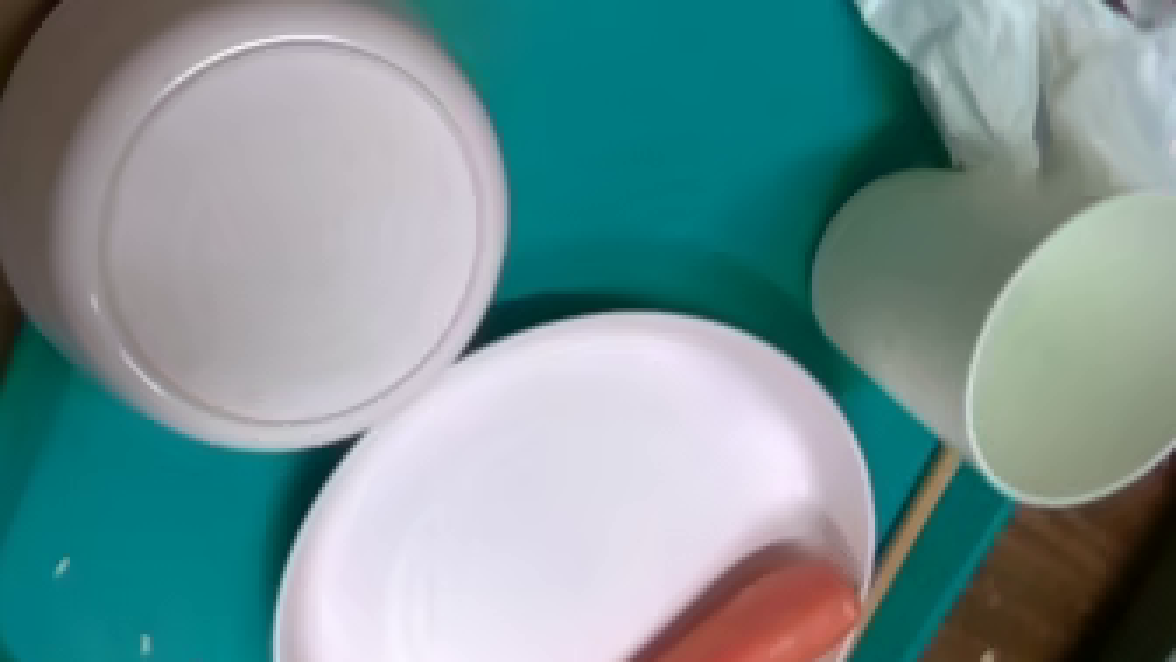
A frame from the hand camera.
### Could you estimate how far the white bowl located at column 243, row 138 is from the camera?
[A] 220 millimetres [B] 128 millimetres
[A] 220 millimetres

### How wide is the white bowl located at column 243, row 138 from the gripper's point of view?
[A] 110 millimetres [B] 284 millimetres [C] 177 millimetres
[A] 110 millimetres

